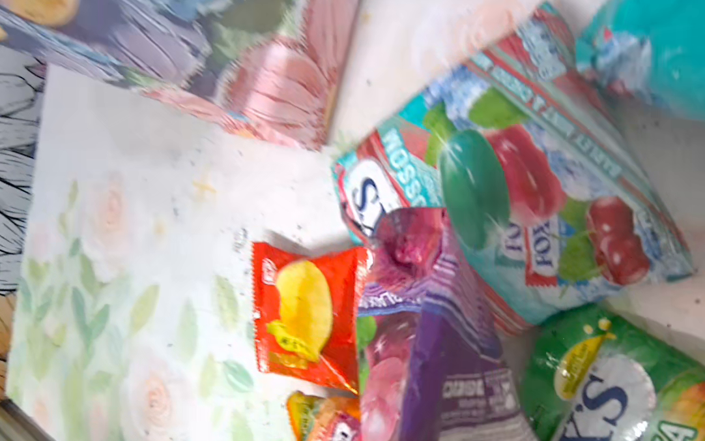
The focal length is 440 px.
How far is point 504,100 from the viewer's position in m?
0.192

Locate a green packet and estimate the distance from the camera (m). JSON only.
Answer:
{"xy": [629, 434], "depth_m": 0.149}

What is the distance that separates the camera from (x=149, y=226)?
1.334ft

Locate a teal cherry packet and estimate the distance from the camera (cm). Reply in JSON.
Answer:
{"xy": [513, 184], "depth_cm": 18.4}

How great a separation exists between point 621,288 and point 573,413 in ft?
0.173

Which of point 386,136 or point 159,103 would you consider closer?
point 386,136

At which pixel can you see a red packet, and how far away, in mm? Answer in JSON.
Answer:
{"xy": [307, 316], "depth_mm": 261}

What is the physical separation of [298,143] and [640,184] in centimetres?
18.3

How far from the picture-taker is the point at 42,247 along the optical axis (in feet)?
1.721

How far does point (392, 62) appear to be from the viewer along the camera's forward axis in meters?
0.269

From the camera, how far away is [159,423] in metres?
0.373

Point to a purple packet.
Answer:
[445,373]

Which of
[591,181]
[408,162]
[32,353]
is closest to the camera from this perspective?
[591,181]

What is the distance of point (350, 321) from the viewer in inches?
9.47

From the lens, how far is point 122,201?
1.432ft

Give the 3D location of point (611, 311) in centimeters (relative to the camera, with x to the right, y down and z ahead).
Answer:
(11.7, 3.8, 18.0)

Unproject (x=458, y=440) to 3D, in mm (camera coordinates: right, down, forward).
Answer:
(25, 48, 97)

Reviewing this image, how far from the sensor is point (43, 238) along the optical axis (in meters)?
0.524

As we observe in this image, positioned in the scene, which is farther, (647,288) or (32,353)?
(32,353)

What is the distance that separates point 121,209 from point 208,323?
155mm

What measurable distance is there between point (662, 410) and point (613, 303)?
0.049 metres
